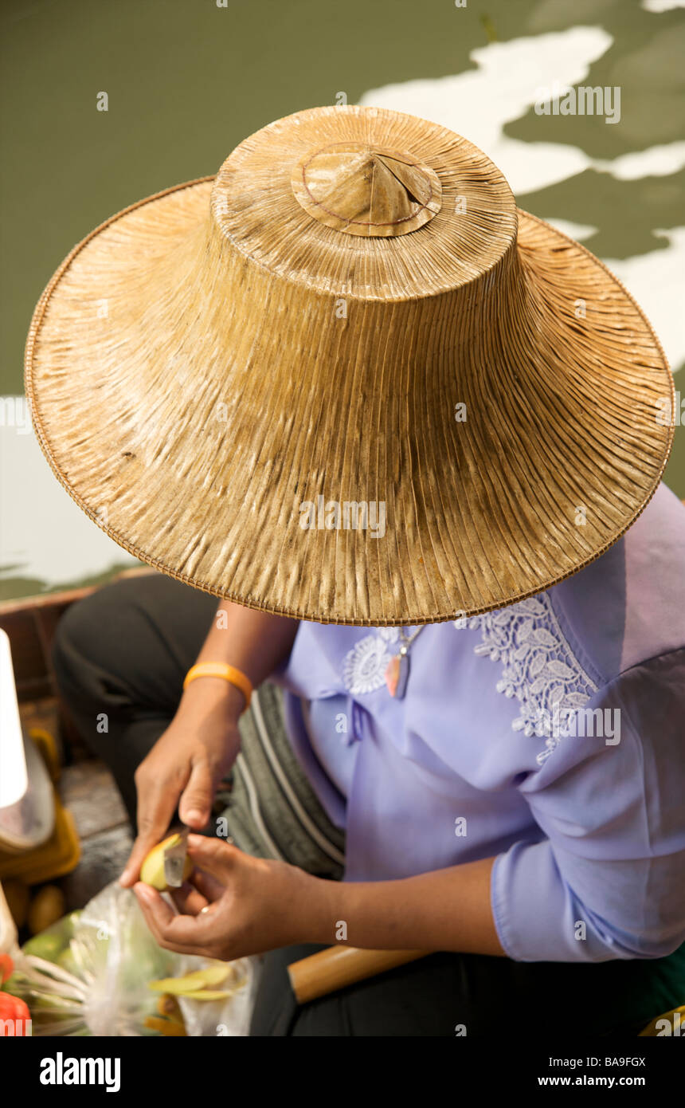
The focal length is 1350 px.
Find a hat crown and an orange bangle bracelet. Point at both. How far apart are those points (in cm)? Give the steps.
Hat crown: at (364, 207), depth: about 80.6 cm
Orange bangle bracelet: at (221, 673), depth: about 123.5 cm
Difference across the image: about 33.9 cm
Depth difference = 123.5 - 80.6 = 42.9 cm
Distance = sqrt(difference across the image^2 + depth difference^2) = sqrt(33.9^2 + 42.9^2) = 54.7 cm
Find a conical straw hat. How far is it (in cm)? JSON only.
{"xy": [349, 381], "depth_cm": 80.9}
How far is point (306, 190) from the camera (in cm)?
81.7
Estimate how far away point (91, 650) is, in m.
1.359
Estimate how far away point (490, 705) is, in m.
1.021
